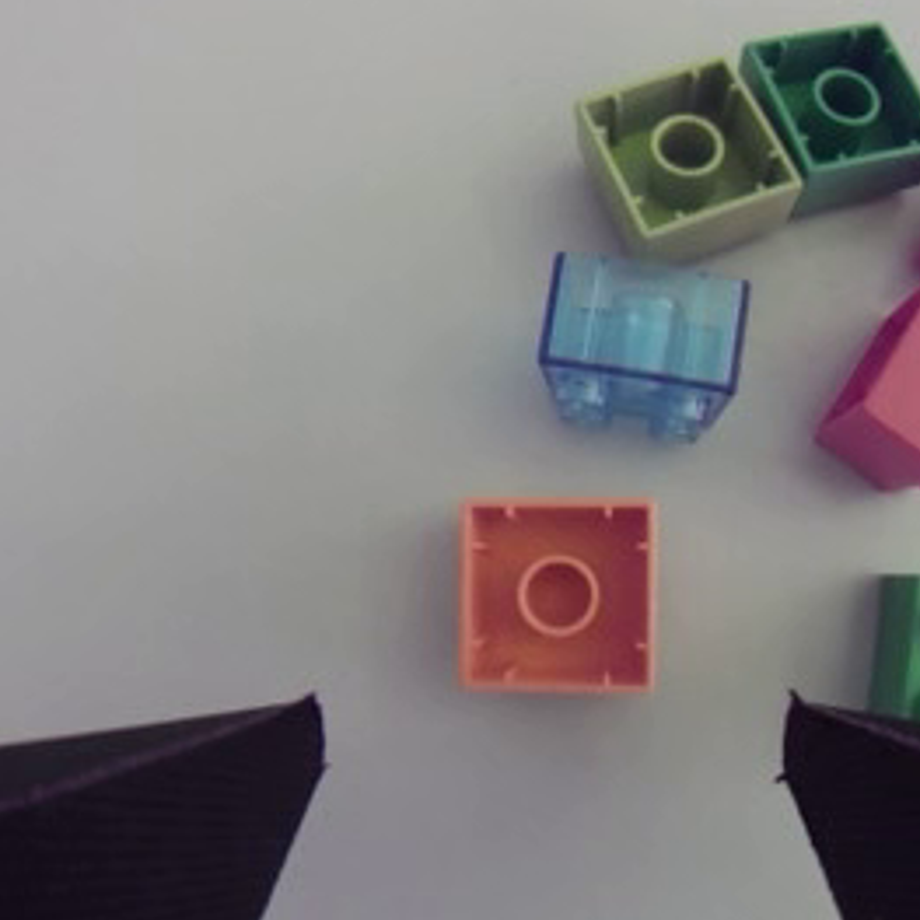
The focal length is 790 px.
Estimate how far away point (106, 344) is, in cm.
16.1
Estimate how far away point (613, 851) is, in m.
0.146
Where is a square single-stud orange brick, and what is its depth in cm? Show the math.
Location: (557, 599)
Endpoints: (460, 596), (652, 596)
Span in pixels = 652 - 460 = 192 px
Physical span ≈ 3.1 cm
Distance = focal length × physical span / span in pixels = 790 × 3.1 / 192 = 12.8 cm
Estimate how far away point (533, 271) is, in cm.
15.4
